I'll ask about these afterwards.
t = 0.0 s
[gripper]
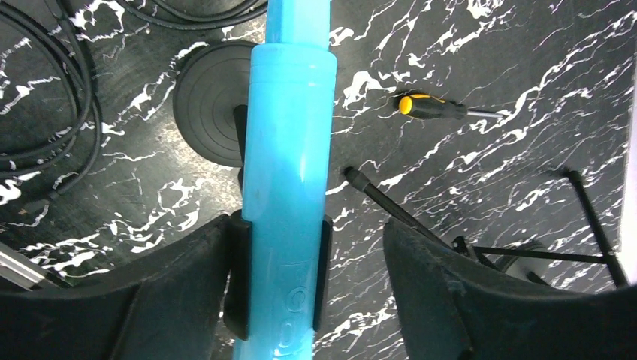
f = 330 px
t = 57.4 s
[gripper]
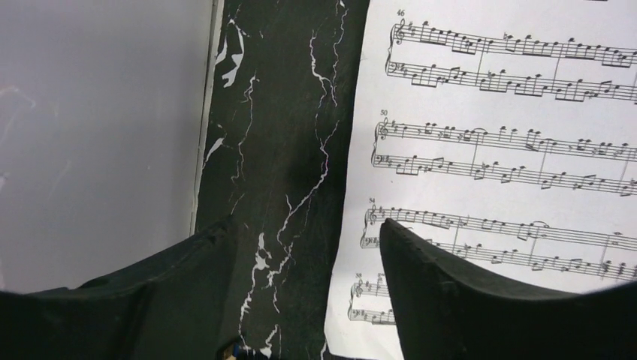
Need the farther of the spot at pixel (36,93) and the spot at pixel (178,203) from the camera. The spot at pixel (178,203).
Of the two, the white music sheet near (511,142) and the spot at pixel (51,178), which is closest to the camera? The spot at pixel (51,178).
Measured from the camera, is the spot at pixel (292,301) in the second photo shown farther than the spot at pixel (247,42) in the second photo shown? Yes.
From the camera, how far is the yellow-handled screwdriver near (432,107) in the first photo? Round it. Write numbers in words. Thirty-three centimetres.
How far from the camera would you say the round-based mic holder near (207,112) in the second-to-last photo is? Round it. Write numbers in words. Twenty-nine centimetres.
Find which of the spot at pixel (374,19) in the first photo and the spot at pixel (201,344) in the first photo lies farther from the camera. The spot at pixel (374,19) in the first photo.
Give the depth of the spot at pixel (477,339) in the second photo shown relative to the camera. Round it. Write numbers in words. Six centimetres.
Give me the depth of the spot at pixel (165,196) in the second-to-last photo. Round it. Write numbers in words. Thirty-one centimetres.
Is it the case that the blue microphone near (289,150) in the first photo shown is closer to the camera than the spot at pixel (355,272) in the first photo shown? Yes.
